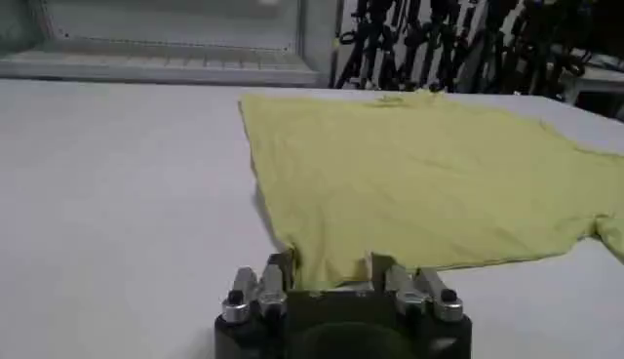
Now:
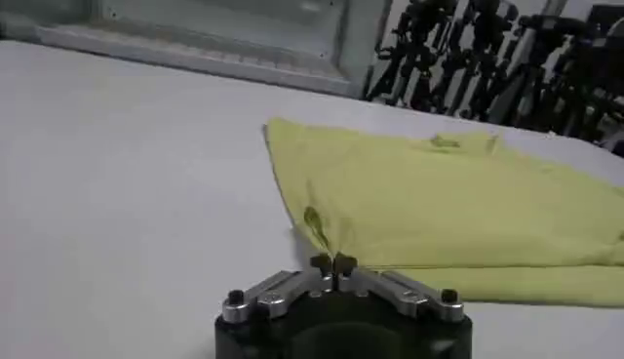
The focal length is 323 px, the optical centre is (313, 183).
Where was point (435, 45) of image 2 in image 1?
[394, 23]
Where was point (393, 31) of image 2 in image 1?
[352, 15]
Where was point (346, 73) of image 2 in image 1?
[312, 63]
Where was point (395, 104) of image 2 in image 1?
[364, 87]
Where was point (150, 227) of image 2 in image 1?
[139, 241]
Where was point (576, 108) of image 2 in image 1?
[538, 67]
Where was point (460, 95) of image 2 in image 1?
[426, 69]
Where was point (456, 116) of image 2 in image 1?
[425, 91]
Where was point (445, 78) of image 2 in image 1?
[408, 54]
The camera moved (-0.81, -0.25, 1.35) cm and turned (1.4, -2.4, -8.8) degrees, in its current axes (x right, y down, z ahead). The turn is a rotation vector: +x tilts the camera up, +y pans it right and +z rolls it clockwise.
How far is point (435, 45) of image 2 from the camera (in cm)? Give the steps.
In image 1: (394, 23)
Lens distortion: small
Corrected for the turn = (394, 23) rotated by (-1.4, 2.4, 8.8) degrees = (431, 46)
Disparity in x = 431 - 435 = -4 px, too small to triangulate
Depth by eye ≈ 104.7 cm
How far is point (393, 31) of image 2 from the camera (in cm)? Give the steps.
In image 1: (352, 15)
Lens distortion: small
Corrected for the turn = (352, 15) rotated by (-1.4, 2.4, 8.8) degrees = (390, 33)
Disparity in x = 390 - 393 = -3 px, too small to triangulate
Depth by eye ≈ 120.5 cm
